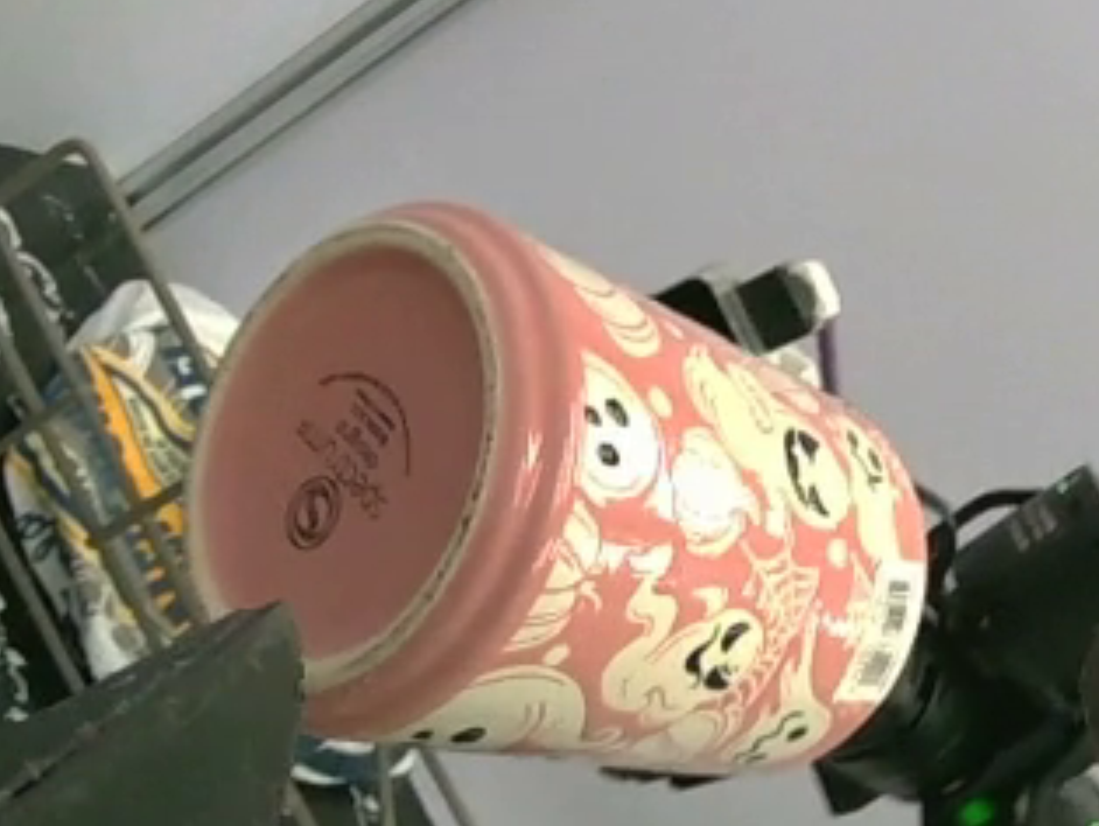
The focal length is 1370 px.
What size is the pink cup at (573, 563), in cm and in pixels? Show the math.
Real size ≈ 13.5 cm
Edges: (218, 375), (865, 717)
Apparent size = √((865 − 218)² + (717 − 375)²) = 732 px
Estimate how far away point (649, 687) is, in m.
0.216
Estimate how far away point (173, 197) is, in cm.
92.7
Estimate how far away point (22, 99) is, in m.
0.784
